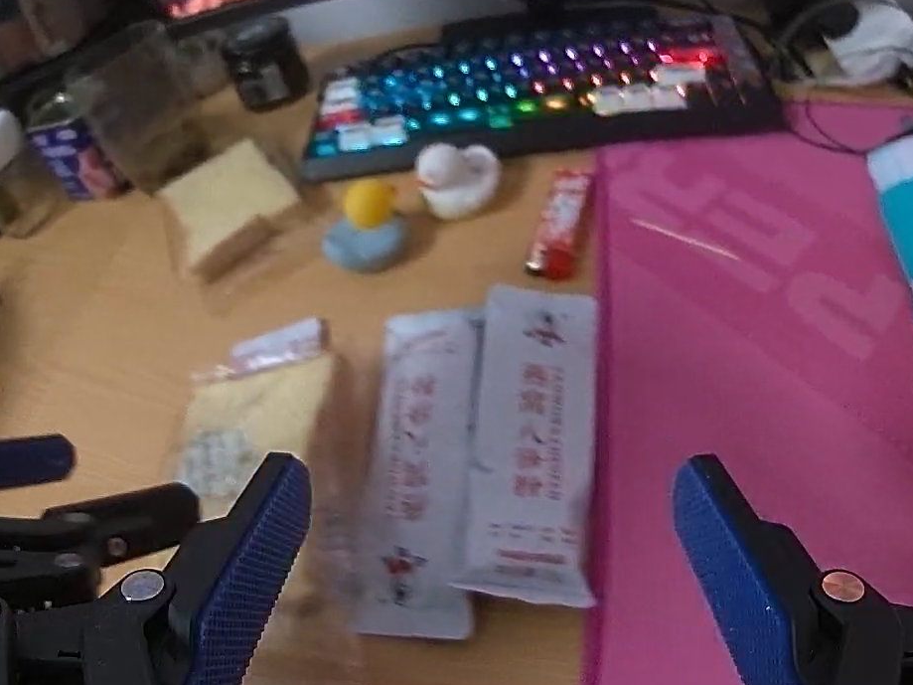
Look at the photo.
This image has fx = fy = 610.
Seen from the camera, of the RGB keyboard at [592, 84] and the pink-and-white packet at [532, 474] the further one is the RGB keyboard.
The estimated width of the pink-and-white packet at [532, 474] is 48 mm.
